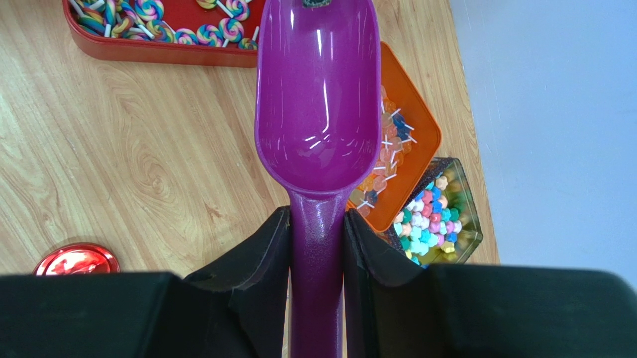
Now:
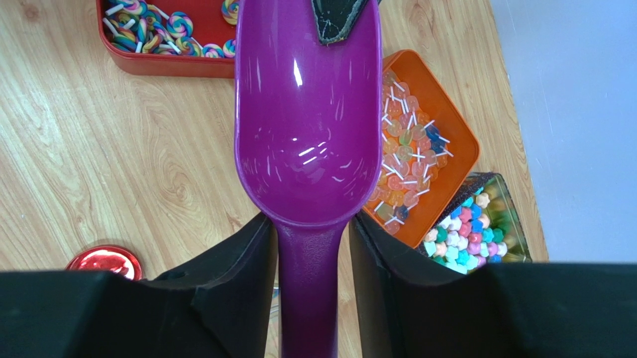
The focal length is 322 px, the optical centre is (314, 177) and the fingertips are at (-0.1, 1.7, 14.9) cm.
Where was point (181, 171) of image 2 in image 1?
[156, 162]
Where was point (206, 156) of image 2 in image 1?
[182, 147]
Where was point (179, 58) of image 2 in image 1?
[152, 44]
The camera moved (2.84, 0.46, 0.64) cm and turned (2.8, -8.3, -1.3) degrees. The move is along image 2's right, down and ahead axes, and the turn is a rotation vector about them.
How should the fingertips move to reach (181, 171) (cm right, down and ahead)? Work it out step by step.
In image 1: (156, 162)
Lens distortion: small
With the camera's turn undone = (156, 162) rotated by (-2.8, 8.3, 1.3) degrees = (211, 175)
Disparity in x = 211 - 181 = 30 px
Pixels from centre = 211 - 314 = -103 px
Depth = (focal length * move right - pixels from centre * move ahead) / disparity = (322 * 2.84 - (-103) * 0.64) / 30 = (914.48 - (-65.92)) / 30 = 980.4 / 30 = 32.7 cm
Right of the camera = (x - centre x) * depth / focal length = (181 - 314) * 32.7 / 322 = -13.5 cm
Down from the camera = (y - centre y) * depth / focal length = (171 - 177) * 32.7 / 322 = -0.6 cm
From the fingertips = (right, down, depth) - fingertips = (-13.5, -0.6, 32.7) - (-0.1, 1.7, 14.9) = (-13.4, -2.3, 17.8) cm
If I closed now, would that point be between the fingertips? no
